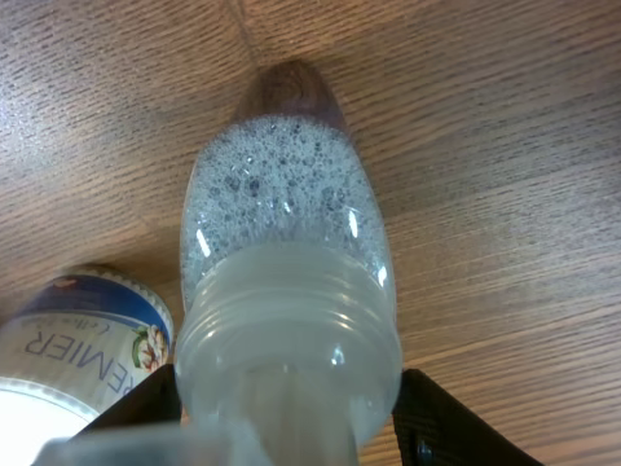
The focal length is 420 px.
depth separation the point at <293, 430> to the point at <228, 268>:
23 millimeters
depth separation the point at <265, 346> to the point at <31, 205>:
114 millimeters
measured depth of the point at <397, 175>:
189 millimeters
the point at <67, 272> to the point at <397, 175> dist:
169 millimeters
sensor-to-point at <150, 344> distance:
191 millimeters
